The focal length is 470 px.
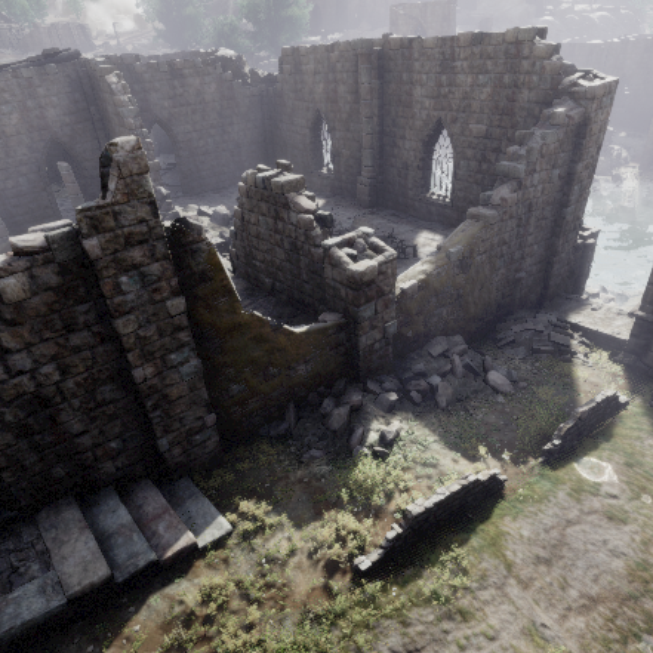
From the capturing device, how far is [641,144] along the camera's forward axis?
44.2 metres

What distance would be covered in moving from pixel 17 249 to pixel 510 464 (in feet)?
35.5

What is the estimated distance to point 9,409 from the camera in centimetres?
829

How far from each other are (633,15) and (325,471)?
99163mm

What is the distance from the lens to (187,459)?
34.6 ft

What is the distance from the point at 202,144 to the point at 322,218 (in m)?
18.4

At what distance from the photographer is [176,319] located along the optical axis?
9.32m

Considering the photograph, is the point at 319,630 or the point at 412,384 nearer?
the point at 319,630

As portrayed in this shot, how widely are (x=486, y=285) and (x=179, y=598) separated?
1298 centimetres

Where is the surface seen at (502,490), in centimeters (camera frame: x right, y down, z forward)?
(398, 373, 1022)

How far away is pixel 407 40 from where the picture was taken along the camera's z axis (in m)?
20.4

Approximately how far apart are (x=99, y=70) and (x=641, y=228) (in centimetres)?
3536

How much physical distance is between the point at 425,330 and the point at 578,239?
7958 mm

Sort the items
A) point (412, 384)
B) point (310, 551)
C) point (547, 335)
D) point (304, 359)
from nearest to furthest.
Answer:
point (310, 551)
point (304, 359)
point (412, 384)
point (547, 335)

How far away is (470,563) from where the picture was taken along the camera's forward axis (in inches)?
329

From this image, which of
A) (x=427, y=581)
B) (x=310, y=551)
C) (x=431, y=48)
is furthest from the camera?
(x=431, y=48)

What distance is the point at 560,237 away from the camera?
17485 millimetres

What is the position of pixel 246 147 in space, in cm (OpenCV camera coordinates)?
(-481, -1068, 3049)

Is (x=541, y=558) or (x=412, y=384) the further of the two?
(x=412, y=384)

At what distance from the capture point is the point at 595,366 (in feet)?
51.0

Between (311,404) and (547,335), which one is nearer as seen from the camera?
(311,404)

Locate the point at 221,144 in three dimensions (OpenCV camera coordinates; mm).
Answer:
(-6126, -10477, 29489)

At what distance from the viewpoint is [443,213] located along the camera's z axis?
856 inches
